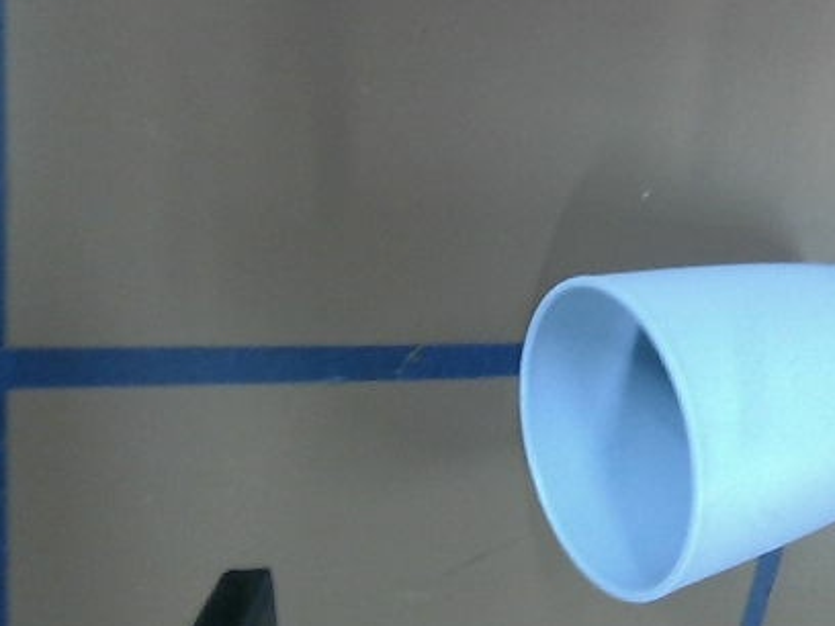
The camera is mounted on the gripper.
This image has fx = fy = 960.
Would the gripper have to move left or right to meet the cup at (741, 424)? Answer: right
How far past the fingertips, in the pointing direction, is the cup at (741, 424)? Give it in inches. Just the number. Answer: 1.9
